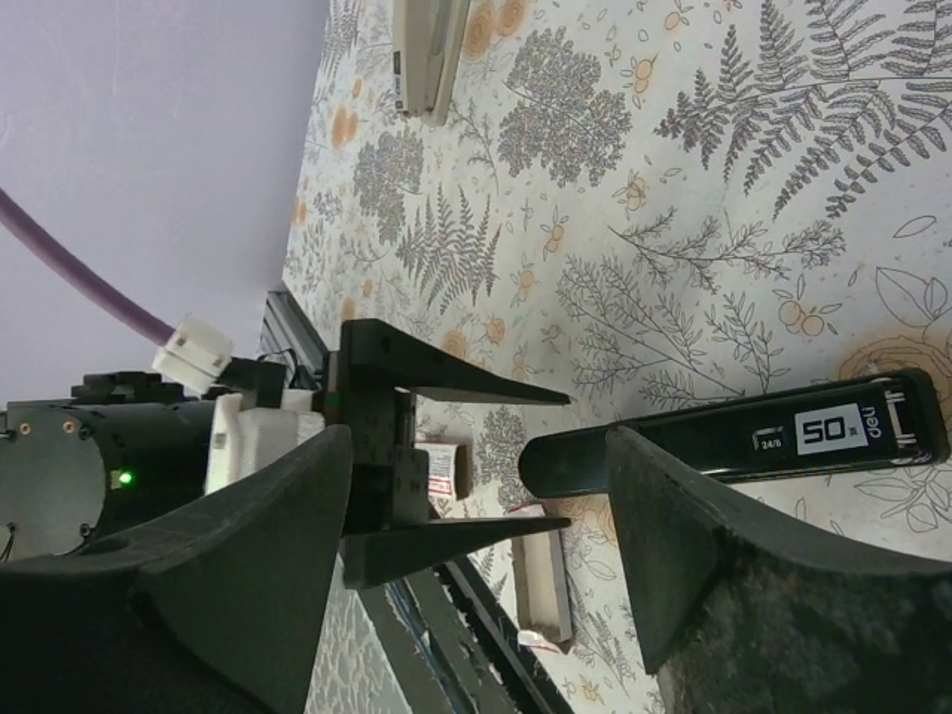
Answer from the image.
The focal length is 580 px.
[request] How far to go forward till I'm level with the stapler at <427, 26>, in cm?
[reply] approx. 38 cm
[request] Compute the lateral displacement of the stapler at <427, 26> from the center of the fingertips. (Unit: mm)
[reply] 40 mm to the left
